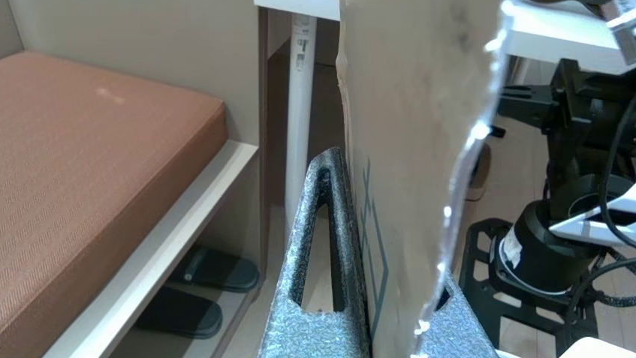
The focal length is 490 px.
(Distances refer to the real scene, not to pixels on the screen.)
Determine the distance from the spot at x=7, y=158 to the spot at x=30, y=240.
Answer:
17.2 cm
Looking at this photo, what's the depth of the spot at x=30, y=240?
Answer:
53.4 cm
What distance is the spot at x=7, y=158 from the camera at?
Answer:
64.1 cm
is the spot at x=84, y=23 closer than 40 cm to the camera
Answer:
No
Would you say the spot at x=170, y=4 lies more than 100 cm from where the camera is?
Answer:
No
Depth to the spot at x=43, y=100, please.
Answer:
76.1 cm
